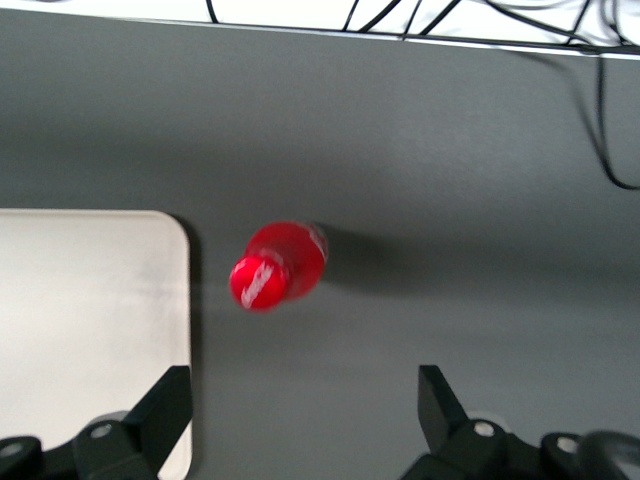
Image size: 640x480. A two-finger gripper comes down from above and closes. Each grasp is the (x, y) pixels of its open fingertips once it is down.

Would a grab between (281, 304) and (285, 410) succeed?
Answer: No

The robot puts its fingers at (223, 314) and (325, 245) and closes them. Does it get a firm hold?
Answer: Yes

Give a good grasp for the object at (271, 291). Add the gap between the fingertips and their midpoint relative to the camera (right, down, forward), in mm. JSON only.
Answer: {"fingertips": [[276, 207], [287, 336]], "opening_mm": 75, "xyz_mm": [-25, 19, 223]}

